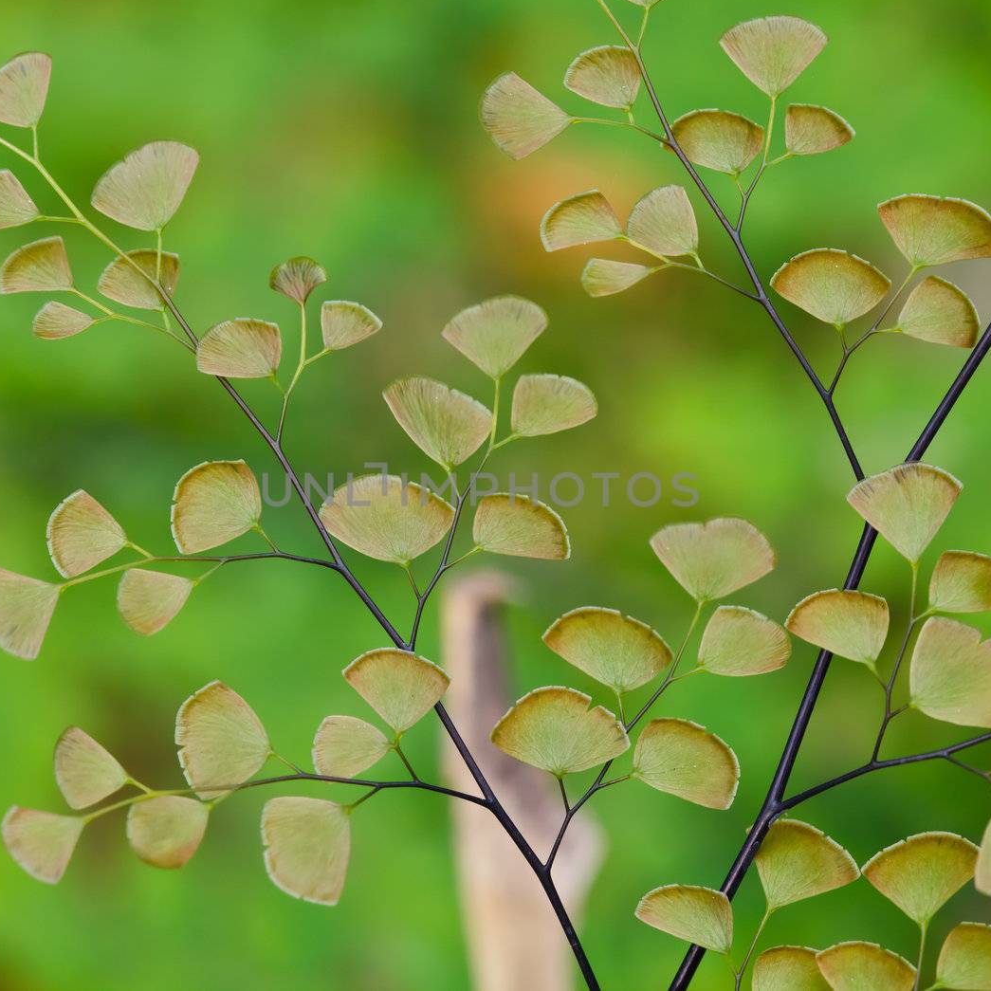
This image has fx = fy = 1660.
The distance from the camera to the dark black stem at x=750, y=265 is 12.8 centimeters.
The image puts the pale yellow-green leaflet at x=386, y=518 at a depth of 12.1 centimeters.
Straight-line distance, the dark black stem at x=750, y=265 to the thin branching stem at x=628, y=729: 3.7 centimeters.
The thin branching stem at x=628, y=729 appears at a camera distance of 12.0 centimeters.
